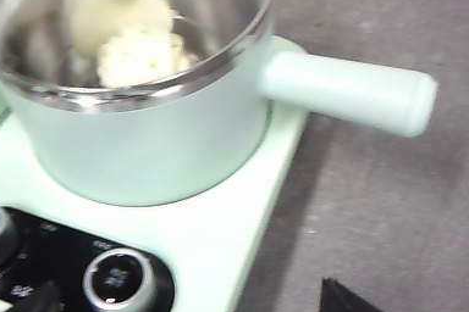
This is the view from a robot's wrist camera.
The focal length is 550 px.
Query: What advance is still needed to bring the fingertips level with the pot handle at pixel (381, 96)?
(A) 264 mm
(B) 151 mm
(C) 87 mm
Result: (B)
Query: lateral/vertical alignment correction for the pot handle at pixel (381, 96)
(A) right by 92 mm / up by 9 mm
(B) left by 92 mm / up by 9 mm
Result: (A)
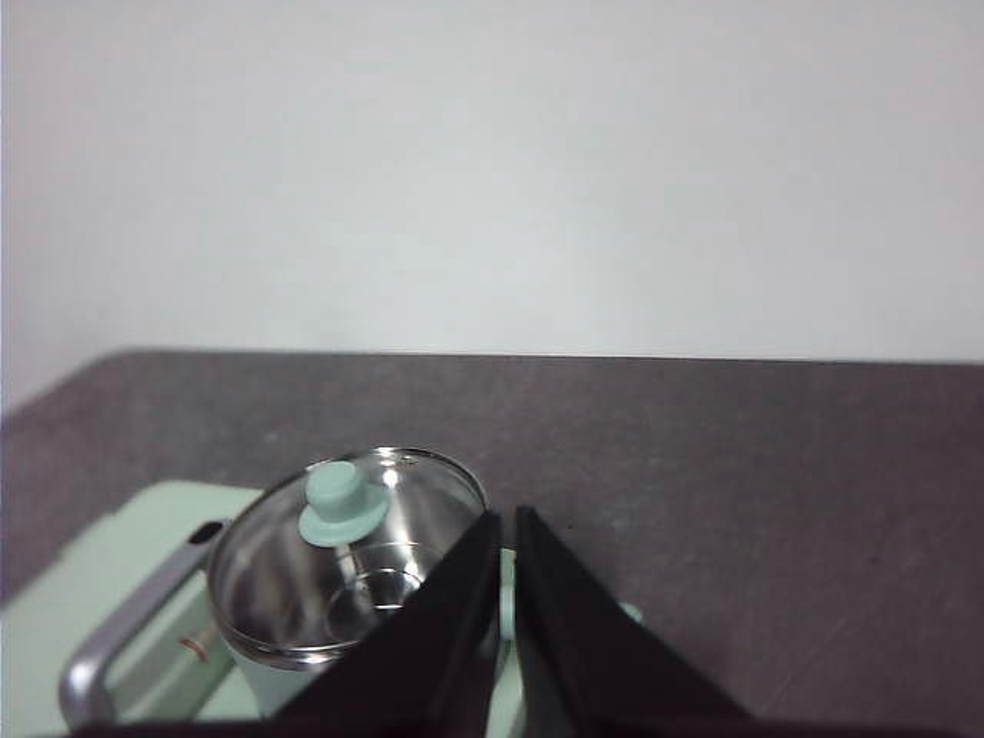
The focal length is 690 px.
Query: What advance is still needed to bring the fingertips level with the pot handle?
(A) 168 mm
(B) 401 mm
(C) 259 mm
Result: (A)
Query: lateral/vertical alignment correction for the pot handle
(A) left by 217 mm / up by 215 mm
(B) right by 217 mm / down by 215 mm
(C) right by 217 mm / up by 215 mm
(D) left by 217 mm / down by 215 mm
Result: (D)
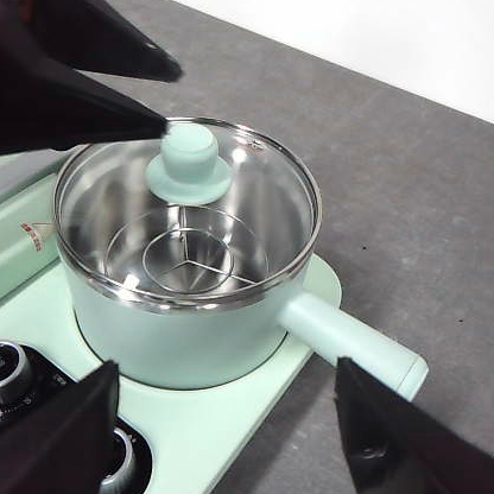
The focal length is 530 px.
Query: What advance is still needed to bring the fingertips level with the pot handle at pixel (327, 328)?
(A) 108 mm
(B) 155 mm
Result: (B)
